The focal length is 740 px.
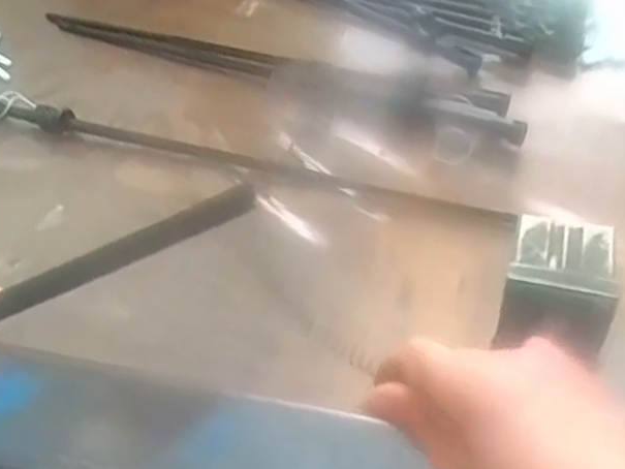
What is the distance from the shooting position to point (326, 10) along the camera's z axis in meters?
1.132

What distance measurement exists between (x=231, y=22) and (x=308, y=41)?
11.9 centimetres

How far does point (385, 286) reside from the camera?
0.593 metres

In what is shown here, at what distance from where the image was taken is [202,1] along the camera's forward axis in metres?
1.090

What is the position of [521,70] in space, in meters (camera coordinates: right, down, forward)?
(0.224, -0.176, 0.794)

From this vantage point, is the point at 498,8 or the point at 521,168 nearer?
the point at 521,168

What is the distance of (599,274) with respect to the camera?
37.3cm

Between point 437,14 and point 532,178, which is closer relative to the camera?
point 532,178

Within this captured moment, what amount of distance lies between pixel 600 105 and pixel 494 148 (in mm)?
141

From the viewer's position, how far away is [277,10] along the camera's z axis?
43.91 inches

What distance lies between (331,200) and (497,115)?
195 millimetres

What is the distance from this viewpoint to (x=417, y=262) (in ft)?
1.984

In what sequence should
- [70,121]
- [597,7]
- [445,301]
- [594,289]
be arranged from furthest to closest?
[597,7] → [70,121] → [445,301] → [594,289]

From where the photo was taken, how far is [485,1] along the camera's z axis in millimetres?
831

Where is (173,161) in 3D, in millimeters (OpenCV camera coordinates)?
(-132, -69, 704)

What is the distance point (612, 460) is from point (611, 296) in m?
0.115

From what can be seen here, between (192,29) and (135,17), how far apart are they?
0.273 feet

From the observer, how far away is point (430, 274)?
598mm

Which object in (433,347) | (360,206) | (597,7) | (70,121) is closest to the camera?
(433,347)

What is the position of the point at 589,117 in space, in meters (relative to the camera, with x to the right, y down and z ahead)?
(0.277, -0.117, 0.740)

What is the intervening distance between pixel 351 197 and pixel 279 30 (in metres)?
0.546

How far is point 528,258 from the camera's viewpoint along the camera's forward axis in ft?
1.258
